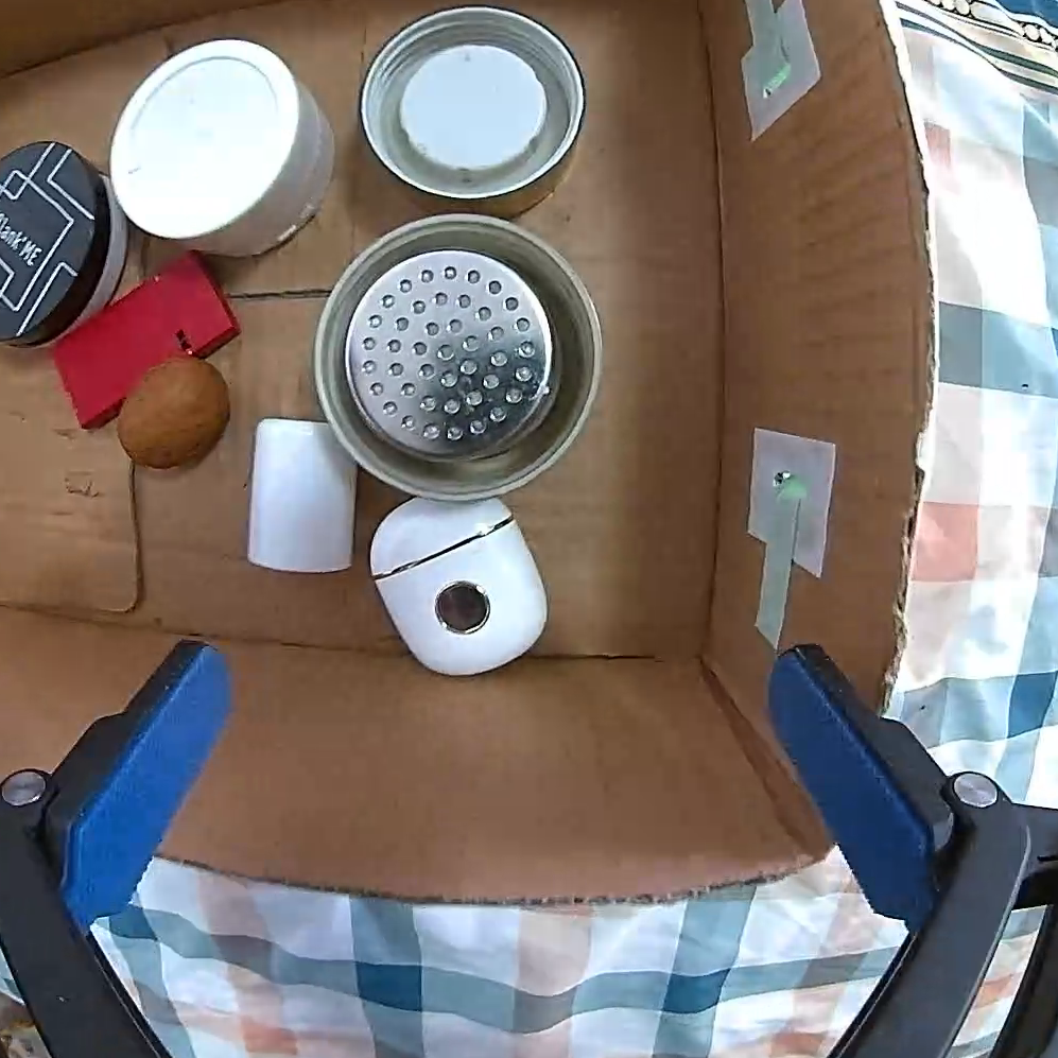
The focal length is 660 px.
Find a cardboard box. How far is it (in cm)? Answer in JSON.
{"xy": [811, 334], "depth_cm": 13.8}
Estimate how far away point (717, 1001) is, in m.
0.217
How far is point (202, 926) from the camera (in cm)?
22.9
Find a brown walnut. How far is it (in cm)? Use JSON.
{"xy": [174, 411], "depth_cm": 19.2}
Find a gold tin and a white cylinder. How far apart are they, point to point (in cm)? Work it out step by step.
Gold tin: pixel (473, 108), depth: about 17.0 cm
White cylinder: pixel (301, 496), depth: about 18.7 cm
Difference in the image plane: about 12.3 cm
Depth difference = 18.7 - 17.0 = 1.7 cm
Straight-line distance = sqrt(difference in the image plane^2 + depth difference^2) = sqrt(12.3^2 + 1.7^2) = 12.4 cm
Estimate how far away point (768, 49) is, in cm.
14.0
